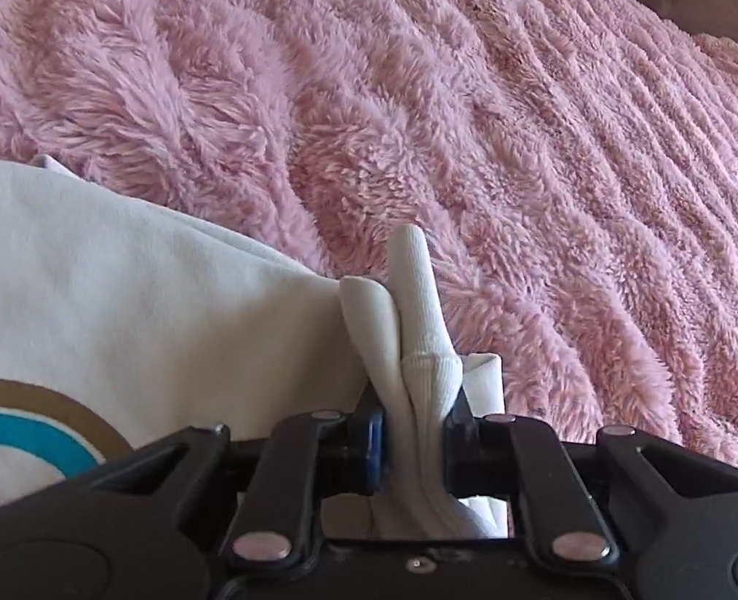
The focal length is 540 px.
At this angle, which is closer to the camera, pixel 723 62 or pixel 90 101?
pixel 90 101

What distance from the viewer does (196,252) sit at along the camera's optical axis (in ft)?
0.585

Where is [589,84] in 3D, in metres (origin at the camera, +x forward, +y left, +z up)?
(0.434, -0.198, 0.195)

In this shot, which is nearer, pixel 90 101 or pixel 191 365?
pixel 191 365

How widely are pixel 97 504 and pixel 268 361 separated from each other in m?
0.103

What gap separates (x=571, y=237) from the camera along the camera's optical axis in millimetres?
287

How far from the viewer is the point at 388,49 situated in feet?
0.982

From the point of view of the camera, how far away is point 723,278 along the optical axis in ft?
1.192

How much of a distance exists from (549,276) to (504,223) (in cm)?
3.6

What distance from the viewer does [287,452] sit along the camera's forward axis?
0.298ft

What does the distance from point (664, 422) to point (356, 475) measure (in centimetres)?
22.5

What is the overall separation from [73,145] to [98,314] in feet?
0.235

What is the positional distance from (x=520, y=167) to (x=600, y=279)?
81 millimetres

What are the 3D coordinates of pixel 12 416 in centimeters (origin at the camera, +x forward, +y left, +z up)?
(12.0, 9.5, -3.3)

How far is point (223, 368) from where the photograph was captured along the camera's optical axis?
16.4cm

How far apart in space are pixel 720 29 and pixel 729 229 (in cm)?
88.5

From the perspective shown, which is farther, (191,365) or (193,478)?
(191,365)

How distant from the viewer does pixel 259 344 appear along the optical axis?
0.564ft

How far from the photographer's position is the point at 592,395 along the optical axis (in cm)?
24.4

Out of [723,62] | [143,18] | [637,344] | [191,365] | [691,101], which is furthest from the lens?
[723,62]

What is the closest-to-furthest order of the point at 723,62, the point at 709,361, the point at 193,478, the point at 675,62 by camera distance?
the point at 193,478, the point at 709,361, the point at 675,62, the point at 723,62

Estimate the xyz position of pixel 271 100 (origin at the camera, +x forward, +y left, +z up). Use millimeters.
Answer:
(240, 47, 92)

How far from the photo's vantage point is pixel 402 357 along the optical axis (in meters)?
0.134
